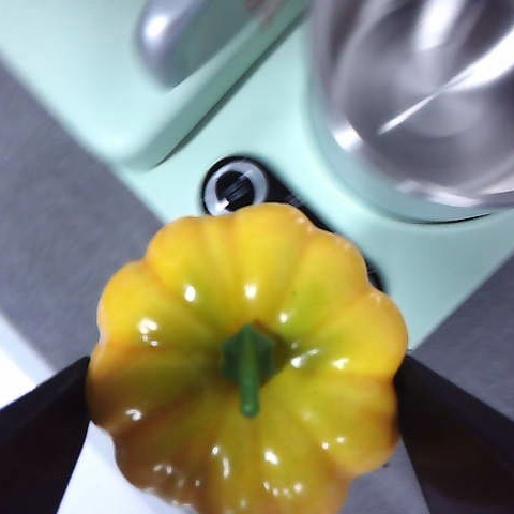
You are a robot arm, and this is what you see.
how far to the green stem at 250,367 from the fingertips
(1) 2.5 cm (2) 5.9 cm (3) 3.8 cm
1
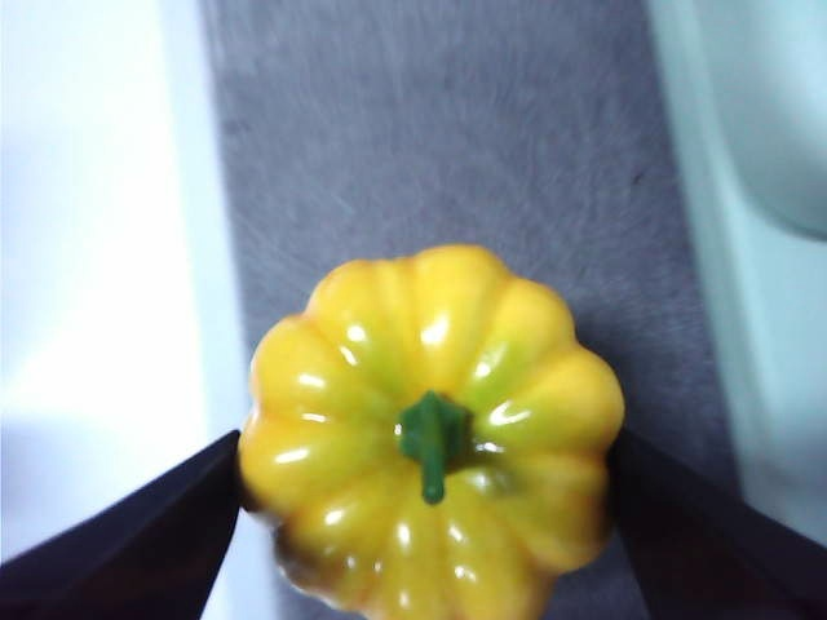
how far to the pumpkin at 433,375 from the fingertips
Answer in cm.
2.2 cm
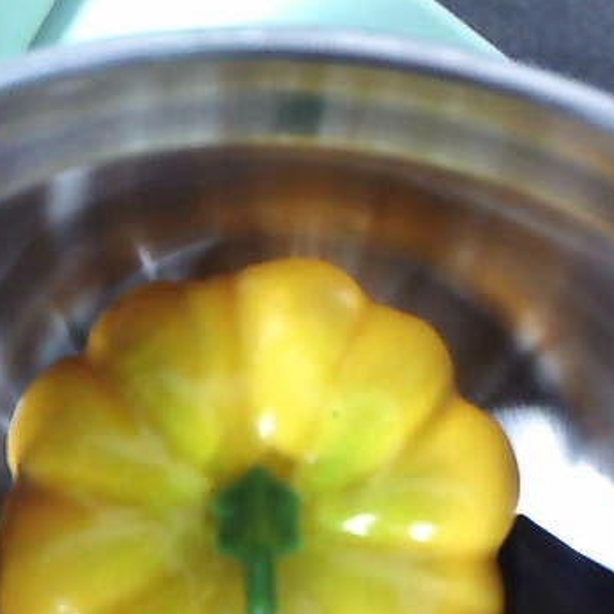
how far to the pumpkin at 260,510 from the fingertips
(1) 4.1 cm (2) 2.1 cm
2
